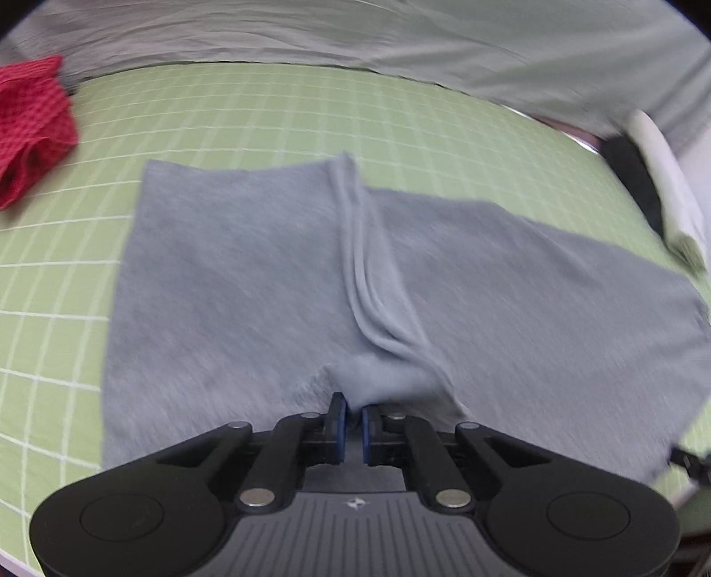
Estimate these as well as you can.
**Looking at this photo, what's the depth of the green grid mat at 267,110 (centimeters)? Digits only.**
32.4

**Find the distance between the spot at 603,274 and the camera. Measure in centimeters. Digits only.**
29.6

**the depth at the raised fold ridge at 360,266 (centimeters)? Digits only.**
20.7

